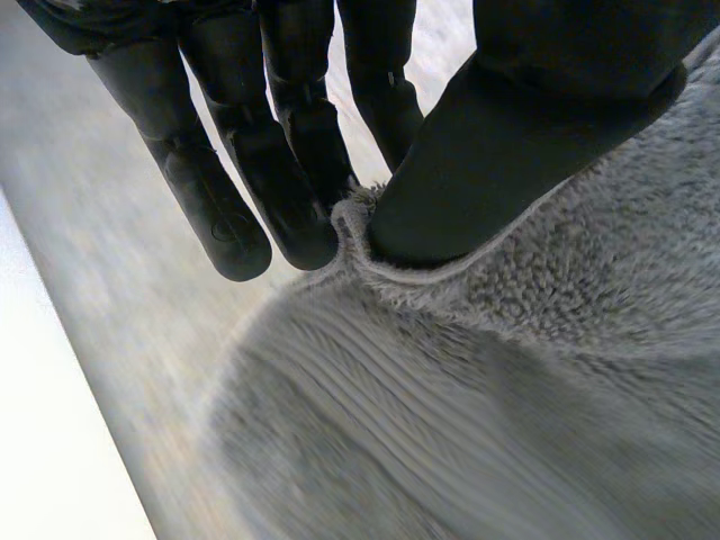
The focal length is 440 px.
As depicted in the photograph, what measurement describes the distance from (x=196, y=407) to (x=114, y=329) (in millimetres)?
180

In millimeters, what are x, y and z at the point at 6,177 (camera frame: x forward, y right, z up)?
(751, -609, 166)

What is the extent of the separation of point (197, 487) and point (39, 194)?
54.7 centimetres

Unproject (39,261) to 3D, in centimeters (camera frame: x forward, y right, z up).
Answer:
(69.5, -51.0, 1.9)

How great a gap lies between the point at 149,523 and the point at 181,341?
0.235 meters

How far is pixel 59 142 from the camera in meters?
0.745

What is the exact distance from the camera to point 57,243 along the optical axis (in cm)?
70.1

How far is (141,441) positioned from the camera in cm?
59.6

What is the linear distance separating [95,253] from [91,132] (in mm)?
217

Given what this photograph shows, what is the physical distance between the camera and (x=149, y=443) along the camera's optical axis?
1.943 ft

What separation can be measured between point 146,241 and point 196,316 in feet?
0.490

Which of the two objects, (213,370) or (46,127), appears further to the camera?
(46,127)

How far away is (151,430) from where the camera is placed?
1.955ft

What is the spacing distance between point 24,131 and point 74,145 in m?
0.116

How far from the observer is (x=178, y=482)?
570 mm

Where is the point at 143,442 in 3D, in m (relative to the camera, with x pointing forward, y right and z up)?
(0.595, -0.295, -0.229)

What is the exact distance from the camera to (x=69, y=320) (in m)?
0.662

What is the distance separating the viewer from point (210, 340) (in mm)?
619

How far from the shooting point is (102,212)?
69.6cm
